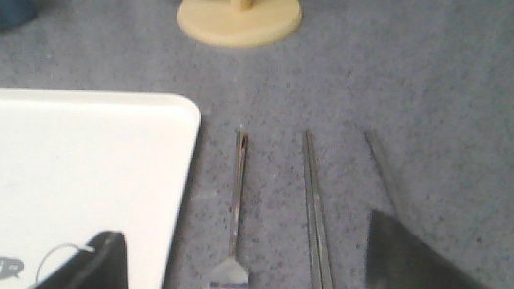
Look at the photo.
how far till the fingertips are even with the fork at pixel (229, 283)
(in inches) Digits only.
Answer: 6.1
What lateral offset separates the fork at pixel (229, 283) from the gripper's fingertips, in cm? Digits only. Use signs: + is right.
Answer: -1.1
